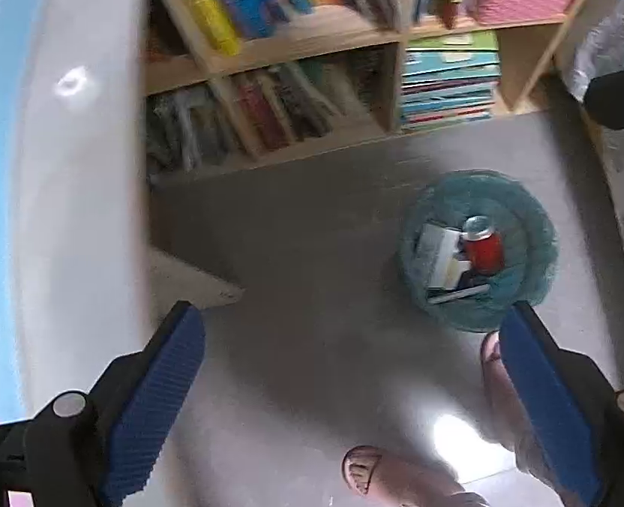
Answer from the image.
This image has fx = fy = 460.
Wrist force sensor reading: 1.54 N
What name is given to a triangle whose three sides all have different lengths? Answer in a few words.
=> A scalene triangle
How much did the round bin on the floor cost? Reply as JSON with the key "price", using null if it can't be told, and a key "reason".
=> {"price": null, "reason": "The photo does not show what it cost."}
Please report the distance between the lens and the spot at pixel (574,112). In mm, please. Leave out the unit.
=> 947
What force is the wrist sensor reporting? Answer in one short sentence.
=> The wrist sensor reports a force of 1.54 N.
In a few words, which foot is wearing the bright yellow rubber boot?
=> Neither; no yellow boots are visible
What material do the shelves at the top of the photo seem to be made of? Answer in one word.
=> Wood
